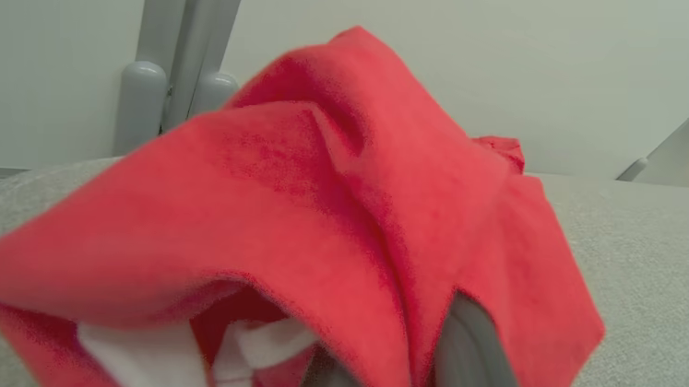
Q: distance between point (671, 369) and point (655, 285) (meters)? 0.07 m
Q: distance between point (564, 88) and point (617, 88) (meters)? 0.12 m
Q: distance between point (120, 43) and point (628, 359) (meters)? 0.44 m
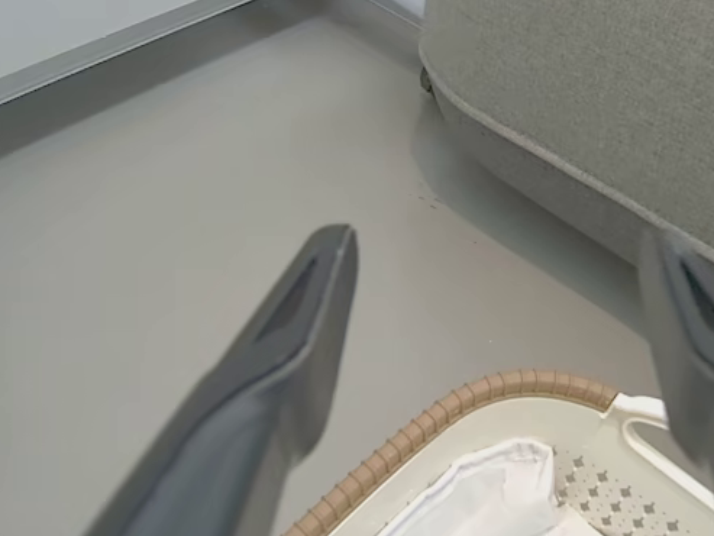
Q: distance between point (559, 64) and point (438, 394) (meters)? 0.21 m
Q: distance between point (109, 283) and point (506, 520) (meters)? 0.29 m
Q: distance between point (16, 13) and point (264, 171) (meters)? 0.19 m
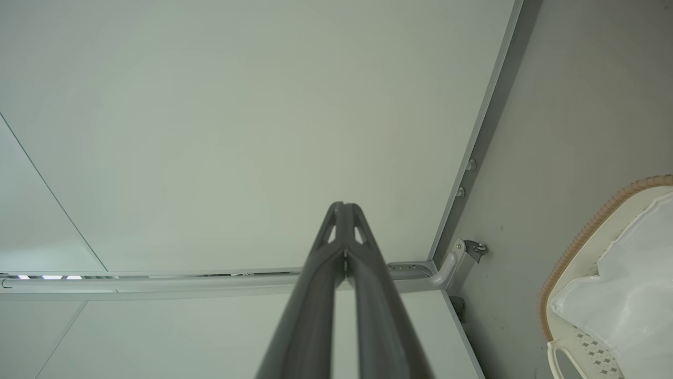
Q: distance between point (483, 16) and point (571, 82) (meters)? 0.20 m
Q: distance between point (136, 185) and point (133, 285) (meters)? 0.31 m
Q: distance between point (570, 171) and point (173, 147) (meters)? 0.83 m
